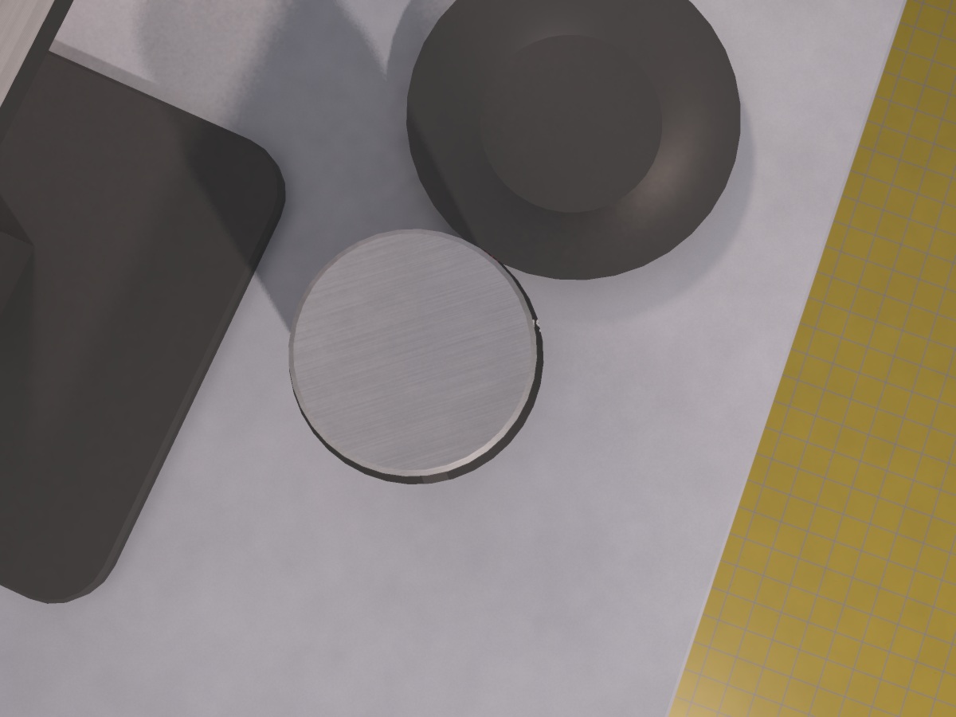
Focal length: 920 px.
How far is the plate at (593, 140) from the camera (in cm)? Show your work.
Real size ≈ 14.5 cm
Edges: (409, 140), (738, 140)
Size in the image = 738 − 409 = 329 px
Depth = focal length × real size / size in the image = 920 × 14.5 / 329 = 40.5 cm
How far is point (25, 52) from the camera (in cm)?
32.5
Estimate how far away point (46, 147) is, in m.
0.407
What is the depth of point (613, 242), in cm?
40.2
